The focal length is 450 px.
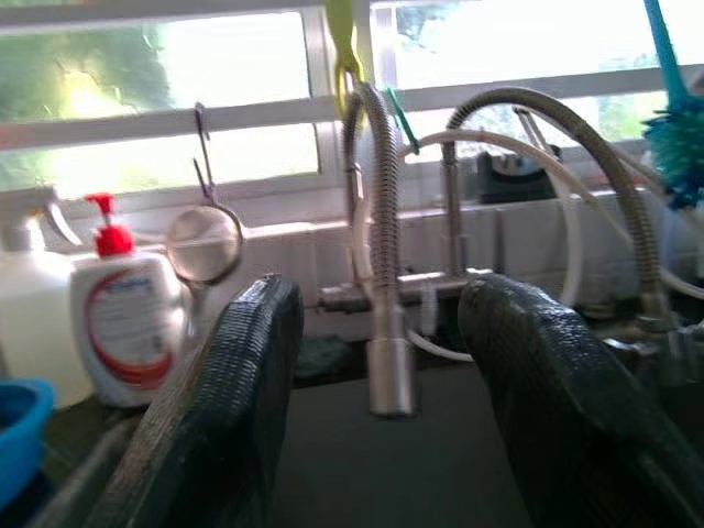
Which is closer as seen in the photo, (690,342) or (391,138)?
(391,138)

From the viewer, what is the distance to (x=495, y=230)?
0.458 meters

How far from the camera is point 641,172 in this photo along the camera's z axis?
0.346 metres

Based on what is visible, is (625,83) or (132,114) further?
(625,83)

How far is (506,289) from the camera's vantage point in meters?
0.086

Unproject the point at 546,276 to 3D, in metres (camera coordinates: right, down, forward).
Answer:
(0.212, 0.018, 0.486)

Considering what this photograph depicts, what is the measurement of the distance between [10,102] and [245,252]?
321mm

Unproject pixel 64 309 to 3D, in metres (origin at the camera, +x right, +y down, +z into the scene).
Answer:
(-0.260, 0.044, 0.386)

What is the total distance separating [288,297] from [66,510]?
1.005ft

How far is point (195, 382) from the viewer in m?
0.060

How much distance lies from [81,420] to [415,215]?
0.371m

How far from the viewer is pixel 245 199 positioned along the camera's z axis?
0.521 metres

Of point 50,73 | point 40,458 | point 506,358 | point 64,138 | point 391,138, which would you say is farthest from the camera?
point 50,73

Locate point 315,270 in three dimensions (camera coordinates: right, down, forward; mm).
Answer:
(-43, 10, 457)

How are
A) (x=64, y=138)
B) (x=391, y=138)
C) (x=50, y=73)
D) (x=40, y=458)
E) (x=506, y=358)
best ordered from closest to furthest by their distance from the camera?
1. (x=506, y=358)
2. (x=391, y=138)
3. (x=40, y=458)
4. (x=64, y=138)
5. (x=50, y=73)

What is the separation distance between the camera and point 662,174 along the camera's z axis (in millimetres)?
337

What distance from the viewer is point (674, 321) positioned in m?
0.311

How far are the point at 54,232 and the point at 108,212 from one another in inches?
2.12

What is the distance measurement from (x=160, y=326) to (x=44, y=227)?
0.139 meters

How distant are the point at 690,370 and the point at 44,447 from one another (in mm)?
496

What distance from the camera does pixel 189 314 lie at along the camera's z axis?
41.7 cm

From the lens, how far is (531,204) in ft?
1.593
